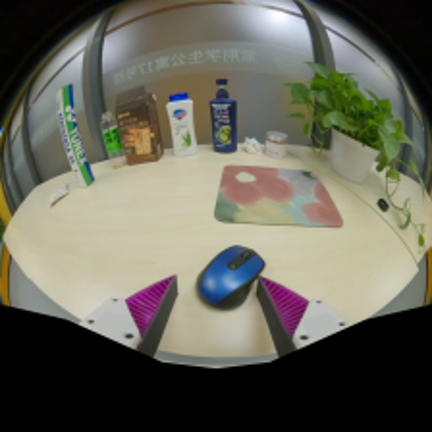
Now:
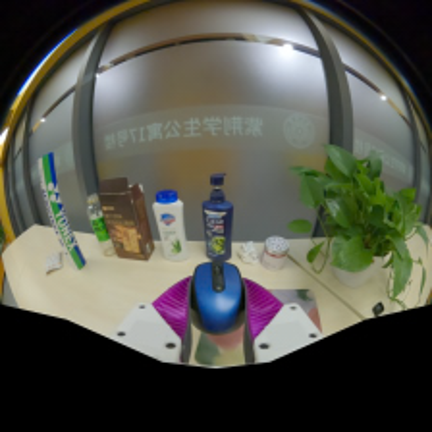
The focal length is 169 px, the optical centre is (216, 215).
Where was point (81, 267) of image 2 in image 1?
[90, 183]
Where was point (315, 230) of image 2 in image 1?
[311, 145]
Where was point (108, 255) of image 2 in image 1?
[118, 167]
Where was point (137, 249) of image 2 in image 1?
[149, 149]
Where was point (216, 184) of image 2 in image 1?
[221, 84]
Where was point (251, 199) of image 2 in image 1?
[250, 111]
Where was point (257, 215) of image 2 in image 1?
[256, 125]
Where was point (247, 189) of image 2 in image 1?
[246, 102]
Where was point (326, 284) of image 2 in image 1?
[327, 173]
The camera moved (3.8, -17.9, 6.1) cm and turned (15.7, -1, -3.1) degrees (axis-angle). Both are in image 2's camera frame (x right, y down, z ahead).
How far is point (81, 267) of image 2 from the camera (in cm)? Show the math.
Same point in image 1: (90, 183)
Lens distortion: too large to triangulate
Estimated depth ~ 41.0 cm
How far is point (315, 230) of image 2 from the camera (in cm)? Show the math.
Same point in image 1: (311, 145)
Lens distortion: too large to triangulate
Estimated depth ~ 63.4 cm
